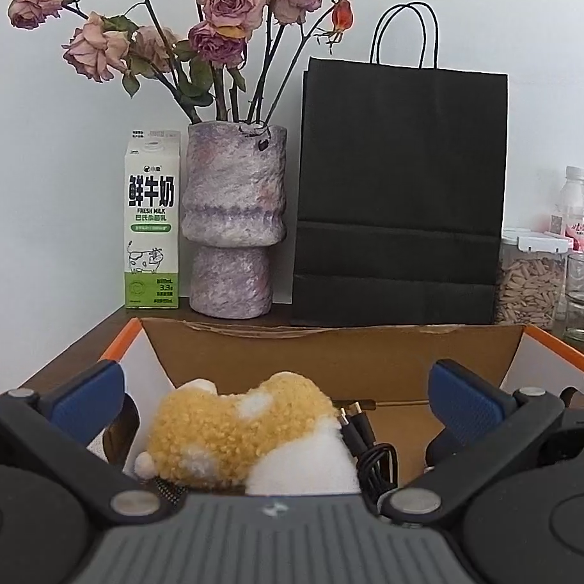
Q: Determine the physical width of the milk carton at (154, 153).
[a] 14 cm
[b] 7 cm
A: b
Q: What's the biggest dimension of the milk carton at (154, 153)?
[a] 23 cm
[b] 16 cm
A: a
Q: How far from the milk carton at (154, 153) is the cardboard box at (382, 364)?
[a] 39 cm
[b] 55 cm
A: a
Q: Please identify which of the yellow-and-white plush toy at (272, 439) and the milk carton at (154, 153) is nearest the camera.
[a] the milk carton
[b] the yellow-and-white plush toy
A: b
